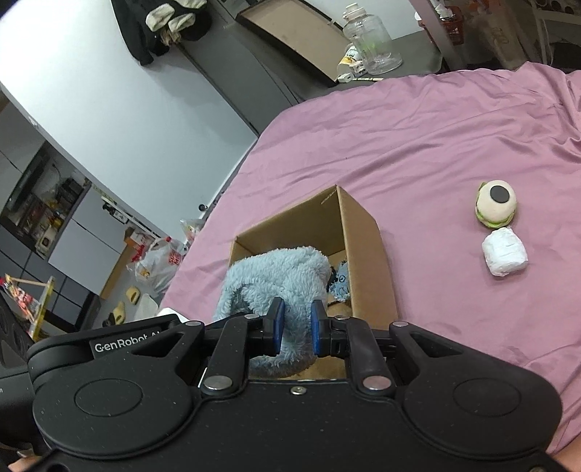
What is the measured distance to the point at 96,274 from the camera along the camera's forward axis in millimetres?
1978

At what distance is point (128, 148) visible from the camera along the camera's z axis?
1.15 m

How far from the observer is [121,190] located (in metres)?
1.17

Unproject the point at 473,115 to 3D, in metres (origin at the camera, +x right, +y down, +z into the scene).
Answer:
(0.270, -0.194, 0.324)

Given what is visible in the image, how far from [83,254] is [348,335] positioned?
8.675 ft

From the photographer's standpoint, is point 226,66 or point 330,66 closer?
point 330,66

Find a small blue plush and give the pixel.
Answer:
[341,283]

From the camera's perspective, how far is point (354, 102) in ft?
1.75

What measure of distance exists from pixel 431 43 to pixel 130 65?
1.44 metres

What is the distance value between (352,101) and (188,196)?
119.0 cm

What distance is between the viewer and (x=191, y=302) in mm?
478

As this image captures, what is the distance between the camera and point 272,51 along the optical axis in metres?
0.69

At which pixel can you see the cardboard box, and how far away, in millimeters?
(367, 261), 224 millimeters

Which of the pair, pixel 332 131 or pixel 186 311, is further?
pixel 332 131

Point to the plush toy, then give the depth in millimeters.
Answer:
(276, 276), 150 millimeters

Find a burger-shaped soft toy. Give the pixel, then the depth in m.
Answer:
[496, 205], 0.222 m

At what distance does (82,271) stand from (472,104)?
109.09 inches

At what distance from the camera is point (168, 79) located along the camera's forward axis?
48.16 inches

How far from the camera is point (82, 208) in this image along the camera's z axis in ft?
5.96

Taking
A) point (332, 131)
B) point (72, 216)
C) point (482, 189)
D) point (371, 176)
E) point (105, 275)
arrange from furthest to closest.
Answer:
1. point (105, 275)
2. point (72, 216)
3. point (332, 131)
4. point (371, 176)
5. point (482, 189)

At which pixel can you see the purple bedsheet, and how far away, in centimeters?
(418,145), 34.8 centimeters

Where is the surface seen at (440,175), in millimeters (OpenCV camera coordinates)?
(181, -84, 309)
